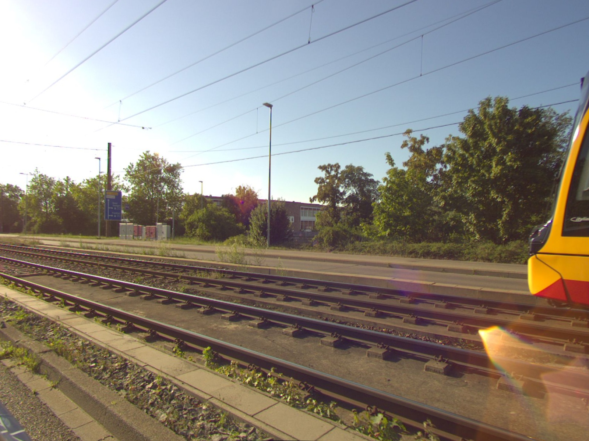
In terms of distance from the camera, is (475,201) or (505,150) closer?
(505,150)

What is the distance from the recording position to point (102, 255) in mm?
19255

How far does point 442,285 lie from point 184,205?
5762 cm

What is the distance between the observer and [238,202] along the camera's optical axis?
50.5 metres

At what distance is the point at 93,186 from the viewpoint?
63.0m

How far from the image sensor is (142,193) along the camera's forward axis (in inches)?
2261

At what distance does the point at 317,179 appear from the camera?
46364 millimetres

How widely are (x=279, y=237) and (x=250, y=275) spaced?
12477 mm

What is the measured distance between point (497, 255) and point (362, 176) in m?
30.3

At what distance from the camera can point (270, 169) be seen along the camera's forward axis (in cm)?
2230

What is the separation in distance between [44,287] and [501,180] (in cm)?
1518

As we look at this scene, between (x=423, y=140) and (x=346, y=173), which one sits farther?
(x=346, y=173)

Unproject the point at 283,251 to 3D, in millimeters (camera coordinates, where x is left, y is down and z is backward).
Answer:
(632, 1745, -20830)

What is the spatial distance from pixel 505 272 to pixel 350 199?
30.5 m

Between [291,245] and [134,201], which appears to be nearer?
[291,245]

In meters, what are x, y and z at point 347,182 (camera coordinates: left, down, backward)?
(-6.11, -4.25, -42.65)

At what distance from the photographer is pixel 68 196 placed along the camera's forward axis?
71767mm

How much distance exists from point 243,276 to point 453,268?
7378 millimetres

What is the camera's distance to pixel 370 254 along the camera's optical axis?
1764 centimetres

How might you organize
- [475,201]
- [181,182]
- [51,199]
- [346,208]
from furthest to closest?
1. [51,199]
2. [181,182]
3. [346,208]
4. [475,201]

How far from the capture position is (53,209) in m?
76.3

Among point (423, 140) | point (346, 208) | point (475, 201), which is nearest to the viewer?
point (475, 201)

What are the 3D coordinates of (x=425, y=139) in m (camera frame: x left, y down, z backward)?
(-9.96, -5.99, -28.44)
